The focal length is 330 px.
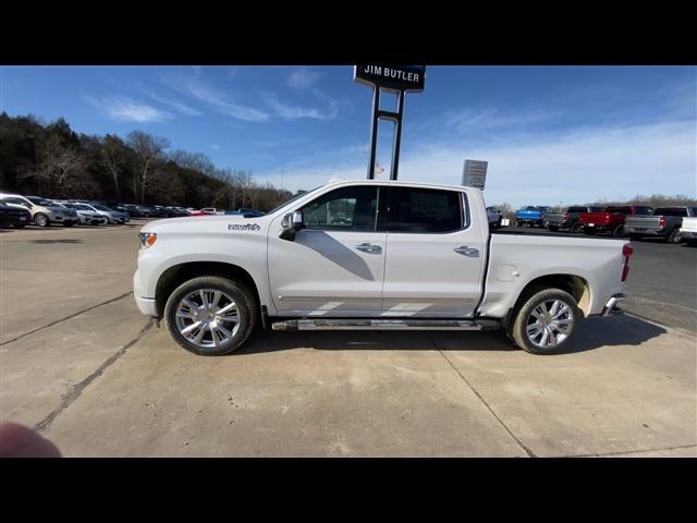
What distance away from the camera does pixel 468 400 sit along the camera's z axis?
9.67ft

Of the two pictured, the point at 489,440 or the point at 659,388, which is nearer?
the point at 489,440

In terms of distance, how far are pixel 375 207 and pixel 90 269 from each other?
7.72 m

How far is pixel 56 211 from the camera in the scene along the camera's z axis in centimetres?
2209

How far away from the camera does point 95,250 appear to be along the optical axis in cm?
1159

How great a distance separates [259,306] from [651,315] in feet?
22.1

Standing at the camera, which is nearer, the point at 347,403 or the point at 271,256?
the point at 347,403

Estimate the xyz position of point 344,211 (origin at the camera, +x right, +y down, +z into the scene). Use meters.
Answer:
(-0.04, -0.56, 3.76)

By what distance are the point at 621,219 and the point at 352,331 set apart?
2377cm

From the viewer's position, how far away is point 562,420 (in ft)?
8.94

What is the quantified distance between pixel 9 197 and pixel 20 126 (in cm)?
4450

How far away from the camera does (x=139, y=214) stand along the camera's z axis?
50000mm

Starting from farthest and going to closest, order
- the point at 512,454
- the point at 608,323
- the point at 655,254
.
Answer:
the point at 655,254 > the point at 608,323 > the point at 512,454

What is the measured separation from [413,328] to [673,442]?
2179 millimetres

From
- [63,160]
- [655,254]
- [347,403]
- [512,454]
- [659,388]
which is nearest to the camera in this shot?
[512,454]

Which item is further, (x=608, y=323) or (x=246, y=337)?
(x=608, y=323)

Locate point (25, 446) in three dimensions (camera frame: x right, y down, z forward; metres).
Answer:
(-1.05, 0.60, 1.09)

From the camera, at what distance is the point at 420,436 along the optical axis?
245 centimetres

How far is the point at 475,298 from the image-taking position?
3828 mm

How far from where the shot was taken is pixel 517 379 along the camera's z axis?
3.37 metres

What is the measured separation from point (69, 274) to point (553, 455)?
29.8 ft

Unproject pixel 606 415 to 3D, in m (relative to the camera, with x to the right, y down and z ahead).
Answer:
(2.17, 1.30, 2.81)

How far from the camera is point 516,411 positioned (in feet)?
9.27
